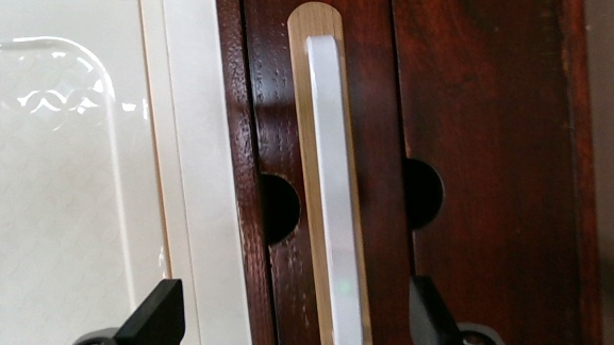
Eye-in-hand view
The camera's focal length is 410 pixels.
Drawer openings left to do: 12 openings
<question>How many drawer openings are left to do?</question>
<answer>There are 12 openings left to do.</answer>
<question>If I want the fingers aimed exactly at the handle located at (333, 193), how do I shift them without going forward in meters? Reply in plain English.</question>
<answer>0.017 m to the right and 0.017 m up should do it.</answer>
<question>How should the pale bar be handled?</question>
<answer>Line the jaws up on either side of the bar, close them firmly, and pull slowly and steadily.</answer>
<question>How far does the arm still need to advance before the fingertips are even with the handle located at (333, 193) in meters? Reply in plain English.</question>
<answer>Around 0.041 m forward.</answer>
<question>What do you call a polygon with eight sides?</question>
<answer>An octagon</answer>
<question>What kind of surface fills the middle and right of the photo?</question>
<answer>Dark reddish-brown wood</answer>
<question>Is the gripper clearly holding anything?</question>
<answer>No, its jaws are apart and nothing is clearly gripped between them.</answer>
